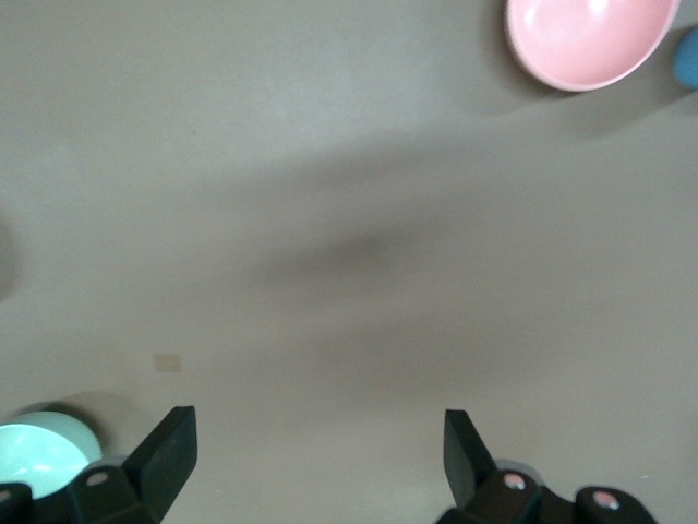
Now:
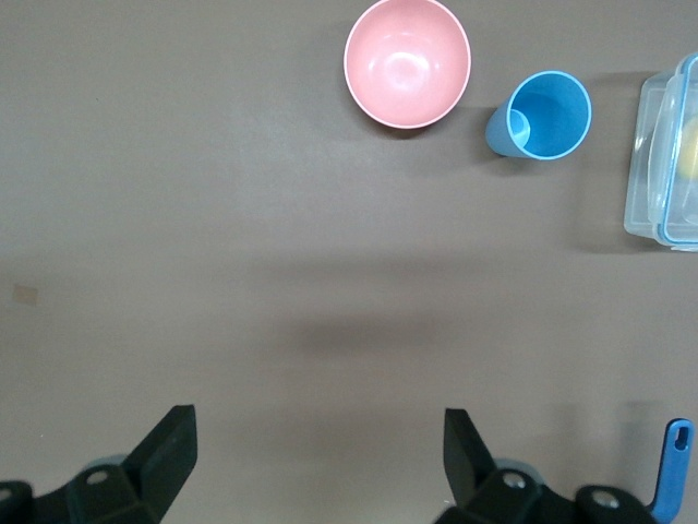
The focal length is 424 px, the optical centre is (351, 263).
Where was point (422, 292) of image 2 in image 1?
[605, 269]
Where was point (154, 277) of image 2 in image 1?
[301, 317]
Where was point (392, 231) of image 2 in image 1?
[564, 210]
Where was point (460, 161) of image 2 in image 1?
[641, 107]
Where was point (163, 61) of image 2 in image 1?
[262, 67]
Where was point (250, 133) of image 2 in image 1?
[382, 131]
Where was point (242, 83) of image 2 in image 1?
[363, 71]
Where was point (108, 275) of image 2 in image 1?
[251, 325]
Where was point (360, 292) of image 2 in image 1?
[534, 284]
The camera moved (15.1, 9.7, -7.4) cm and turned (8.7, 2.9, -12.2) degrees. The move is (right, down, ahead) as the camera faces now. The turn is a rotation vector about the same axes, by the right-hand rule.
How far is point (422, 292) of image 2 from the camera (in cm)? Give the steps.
In image 1: (605, 269)
Lens distortion: small
With the camera's turn undone = (605, 269) rotated by (-8.7, -2.9, 12.2) degrees = (569, 384)
Parallax in x = 569 − 422 = 147 px
Pixels from centre = 569 − 351 = 218 px
Depth = (focal length × move right − pixels from centre × move ahead) / parallax = (424 × 15.1 − 218 × (-7.4)) / 147 = (6402.4 − (-1613.2)) / 147 = 8015.6 / 147 = 54.5 cm
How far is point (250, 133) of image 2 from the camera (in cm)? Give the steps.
In image 1: (382, 131)
Lens distortion: small
With the camera's turn undone = (382, 131) rotated by (-8.7, -2.9, 12.2) degrees = (379, 206)
Parallax in x = 379 − 250 = 129 px
Pixels from centre = 379 − 351 = 28 px
Depth = (focal length × move right − pixels from centre × move ahead) / parallax = (424 × 15.1 − 28 × (-7.4)) / 129 = (6402.4 − (-207.2)) / 129 = 6609.6 / 129 = 51.2 cm
